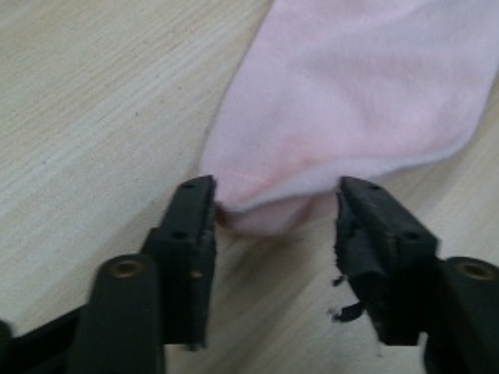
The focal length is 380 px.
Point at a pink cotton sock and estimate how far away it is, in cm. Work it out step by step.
Location: (360, 88)
Edge pixels: (222, 106), (484, 106)
Size in the image = 484 - 222 = 262 px
True size ≈ 9.5 cm
Distance = focal length × true size / size in the image = 380 × 9.5 / 262 = 13.8 cm
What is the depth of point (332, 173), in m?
0.105
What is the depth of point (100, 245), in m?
0.117
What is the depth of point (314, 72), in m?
0.136
